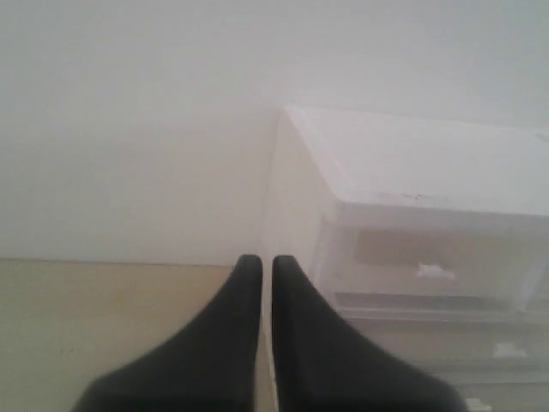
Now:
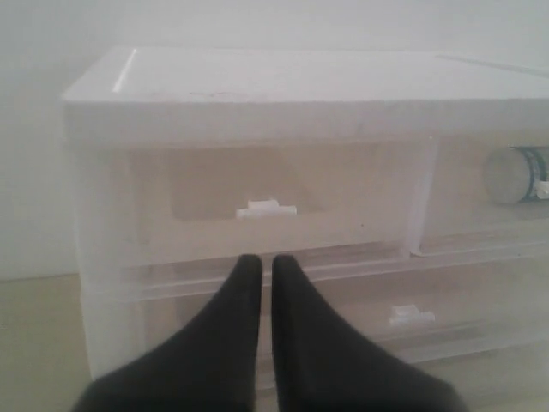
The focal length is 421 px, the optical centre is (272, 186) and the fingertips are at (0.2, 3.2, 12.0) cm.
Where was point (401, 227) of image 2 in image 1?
[515, 291]
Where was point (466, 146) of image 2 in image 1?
out of view
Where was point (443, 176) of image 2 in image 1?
out of view
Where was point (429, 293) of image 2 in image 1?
[524, 338]
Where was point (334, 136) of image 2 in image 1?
[490, 232]
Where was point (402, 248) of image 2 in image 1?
[513, 307]
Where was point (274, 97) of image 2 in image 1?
[454, 203]
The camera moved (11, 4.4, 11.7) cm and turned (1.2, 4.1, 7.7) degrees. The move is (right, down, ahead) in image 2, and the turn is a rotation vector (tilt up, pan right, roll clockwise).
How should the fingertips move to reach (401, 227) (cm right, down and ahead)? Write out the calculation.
Match in image 1: (515, 291)
Lens distortion: small
With the camera's turn undone = (515, 291) rotated by (-1.2, -4.1, -7.7) degrees = (489, 266)
Disparity in x = 489 − 401 = 88 px
Pixels from centre = 489 − 272 = 217 px
Depth = (focal length × move right − pixels from centre × move ahead) / disparity = (421 × 11 − 217 × 11.7) / 88 = (4631 − 2538.9) / 88 = 2092.1 / 88 = 23.8 cm
Right of the camera = (x − centre x) × depth / focal length = (401 − 272) × 23.8 / 421 = 7.3 cm
Down from the camera = (y − centre y) × depth / focal length = (227 − 186) × 23.8 / 421 = 2.3 cm
Offset = (right, down, depth) − fingertips = (7.3, 2.3, 23.8) − (0.2, 3.2, 12.0) = (7.1, -0.9, 11.8) cm
Is that point where the fingertips would close? no
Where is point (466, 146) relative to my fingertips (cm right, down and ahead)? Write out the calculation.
Match in image 1: out of view, so can't triangulate
Depth ≈ 24.0 cm
Right of the camera ≈ 10.9 cm
Down from the camera ≈ -2.3 cm
Offset = (right, down, depth) − fingertips = (10.9, -2.3, 24.0) − (0.2, 3.2, 12.0) = (10.7, -5.5, 12.0) cm
Is that point where the fingertips would close? no
